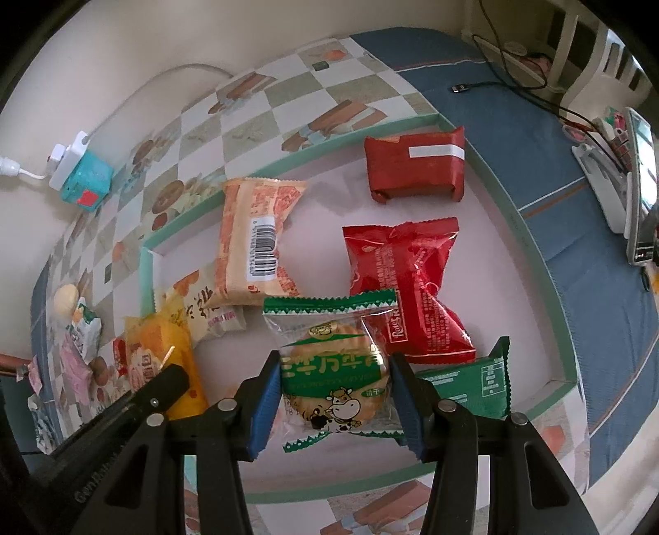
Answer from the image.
(1) Measure the straight-line distance from the dark green packet at x=470, y=387 to the dark red wrapped block at x=416, y=164. Measure in mm.
Solution: 138
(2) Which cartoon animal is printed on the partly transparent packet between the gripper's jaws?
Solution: A cartoon cow is printed on the packet.
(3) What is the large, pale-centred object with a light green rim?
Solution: It is a tray holding several packets.
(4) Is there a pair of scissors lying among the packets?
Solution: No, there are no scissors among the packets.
(5) From where this photo was taken, how far away is the dark red wrapped block at x=416, y=164 (mm)?
Solution: 142
(6) What is the depth value of the dark green packet at x=470, y=387 (mm)?
Solution: 116
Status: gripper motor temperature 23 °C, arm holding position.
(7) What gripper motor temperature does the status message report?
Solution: 23 °C
(8) What is the distance between the camera and the red crimped packet at x=412, y=288 (mm)?
Solution: 119
